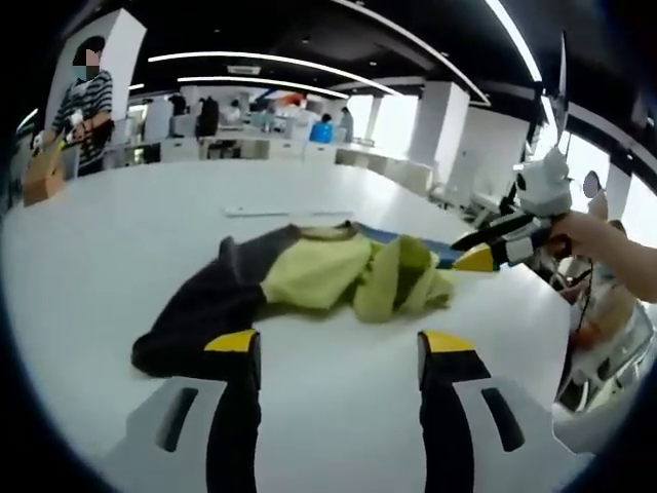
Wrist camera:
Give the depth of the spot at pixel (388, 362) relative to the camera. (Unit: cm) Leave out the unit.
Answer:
19.8
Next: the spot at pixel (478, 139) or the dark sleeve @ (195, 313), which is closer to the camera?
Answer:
dark sleeve @ (195, 313)
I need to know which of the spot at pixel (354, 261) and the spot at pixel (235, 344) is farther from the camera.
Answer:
spot at pixel (354, 261)
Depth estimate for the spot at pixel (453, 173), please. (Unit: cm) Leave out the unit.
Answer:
392.4
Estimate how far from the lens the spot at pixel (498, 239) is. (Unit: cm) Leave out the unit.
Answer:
21.9
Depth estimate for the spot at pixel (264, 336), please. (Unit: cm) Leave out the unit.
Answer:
19.8
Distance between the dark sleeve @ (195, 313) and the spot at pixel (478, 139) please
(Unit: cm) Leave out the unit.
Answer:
494.2
